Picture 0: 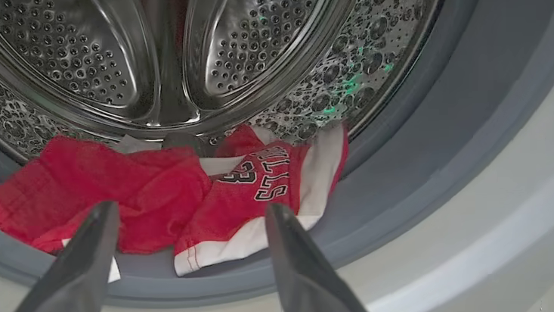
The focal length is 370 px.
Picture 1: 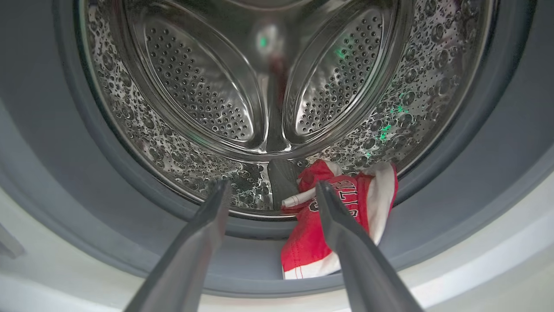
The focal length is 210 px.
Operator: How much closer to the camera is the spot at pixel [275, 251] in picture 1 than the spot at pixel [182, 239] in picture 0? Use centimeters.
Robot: 3.2cm
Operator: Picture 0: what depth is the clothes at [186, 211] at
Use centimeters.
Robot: around 23.3cm
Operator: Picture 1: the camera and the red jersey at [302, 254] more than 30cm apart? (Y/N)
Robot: N
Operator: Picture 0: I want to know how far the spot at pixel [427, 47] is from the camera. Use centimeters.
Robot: around 23.5cm
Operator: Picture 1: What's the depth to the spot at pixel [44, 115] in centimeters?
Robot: around 7.9cm
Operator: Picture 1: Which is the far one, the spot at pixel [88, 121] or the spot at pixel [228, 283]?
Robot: the spot at pixel [228, 283]
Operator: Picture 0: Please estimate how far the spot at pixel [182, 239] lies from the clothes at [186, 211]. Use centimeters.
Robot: around 2.0cm
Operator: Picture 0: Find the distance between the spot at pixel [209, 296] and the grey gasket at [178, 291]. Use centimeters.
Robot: around 2.0cm
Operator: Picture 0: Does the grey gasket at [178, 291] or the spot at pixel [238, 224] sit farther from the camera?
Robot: the spot at pixel [238, 224]
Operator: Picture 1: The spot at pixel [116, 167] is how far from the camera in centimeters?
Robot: around 13.2cm
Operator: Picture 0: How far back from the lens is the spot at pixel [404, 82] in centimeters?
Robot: around 25.2cm
